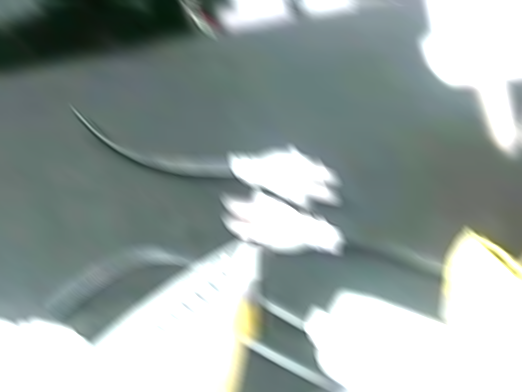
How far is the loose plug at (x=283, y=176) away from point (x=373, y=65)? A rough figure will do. Best guess: 163 millimetres.
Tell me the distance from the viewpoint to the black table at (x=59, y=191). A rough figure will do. Approximately 326 millimetres.
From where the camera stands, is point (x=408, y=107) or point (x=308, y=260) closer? Should be point (x=308, y=260).
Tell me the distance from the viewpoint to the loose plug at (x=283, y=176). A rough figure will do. Estimated at 303 millimetres.
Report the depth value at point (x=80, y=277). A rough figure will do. Roughly 278 millimetres.
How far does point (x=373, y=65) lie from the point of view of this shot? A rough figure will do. Approximately 418 millimetres.
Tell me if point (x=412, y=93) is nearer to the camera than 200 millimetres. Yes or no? No
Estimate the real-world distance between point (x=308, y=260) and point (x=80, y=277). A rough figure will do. About 112 millimetres, straight-line.
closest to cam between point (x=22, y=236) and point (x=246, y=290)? point (x=246, y=290)
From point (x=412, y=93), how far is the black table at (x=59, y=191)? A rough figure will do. Somewhere around 243 millimetres.
